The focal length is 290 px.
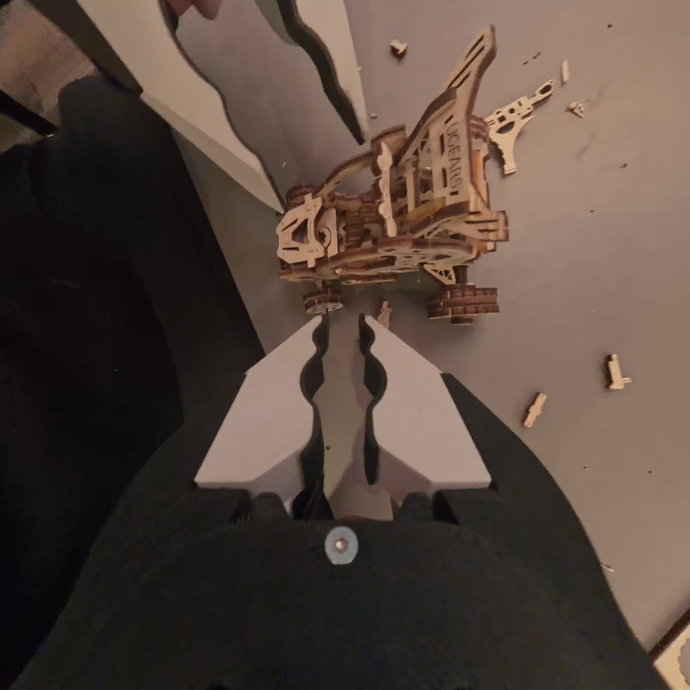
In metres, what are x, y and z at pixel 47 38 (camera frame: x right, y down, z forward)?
(-1.223, -1.258, 1.191)

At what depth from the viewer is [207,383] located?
0.189 metres

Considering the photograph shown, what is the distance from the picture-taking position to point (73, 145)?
227mm

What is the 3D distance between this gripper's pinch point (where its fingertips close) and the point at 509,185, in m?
0.111

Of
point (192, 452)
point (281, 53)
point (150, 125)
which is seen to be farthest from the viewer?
point (150, 125)

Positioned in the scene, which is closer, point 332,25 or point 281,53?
point 332,25

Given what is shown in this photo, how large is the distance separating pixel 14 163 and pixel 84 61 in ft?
5.051

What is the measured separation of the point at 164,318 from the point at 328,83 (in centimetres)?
16.5

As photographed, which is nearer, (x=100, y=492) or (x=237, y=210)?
(x=100, y=492)

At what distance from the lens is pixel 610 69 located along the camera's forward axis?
0.143 m

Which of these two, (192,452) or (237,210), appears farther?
(237,210)

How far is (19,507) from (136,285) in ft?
0.445

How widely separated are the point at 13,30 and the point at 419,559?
2.323 m

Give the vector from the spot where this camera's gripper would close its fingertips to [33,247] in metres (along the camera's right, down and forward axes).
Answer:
(-0.181, -0.042, 0.015)

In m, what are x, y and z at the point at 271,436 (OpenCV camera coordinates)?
(-0.019, 0.023, 0.073)

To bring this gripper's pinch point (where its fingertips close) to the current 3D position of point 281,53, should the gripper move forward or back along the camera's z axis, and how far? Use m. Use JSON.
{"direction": "forward", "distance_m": 0.034}

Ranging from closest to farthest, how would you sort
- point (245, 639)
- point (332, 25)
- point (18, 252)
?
point (245, 639) < point (332, 25) < point (18, 252)

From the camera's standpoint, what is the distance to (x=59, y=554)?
12.7 cm

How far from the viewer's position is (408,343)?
6.48 inches

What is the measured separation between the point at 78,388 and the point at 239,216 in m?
0.134

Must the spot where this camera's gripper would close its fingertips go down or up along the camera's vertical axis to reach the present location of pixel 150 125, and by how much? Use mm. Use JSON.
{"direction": "up", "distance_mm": 145}

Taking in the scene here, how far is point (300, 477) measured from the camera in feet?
0.234

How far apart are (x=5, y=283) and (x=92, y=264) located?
5.1 centimetres

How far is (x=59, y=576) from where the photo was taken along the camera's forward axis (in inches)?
4.92

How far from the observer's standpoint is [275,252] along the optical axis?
185 millimetres

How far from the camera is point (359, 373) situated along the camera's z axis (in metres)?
0.171

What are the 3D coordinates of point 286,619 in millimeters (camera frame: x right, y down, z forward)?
(-8, 39, 41)
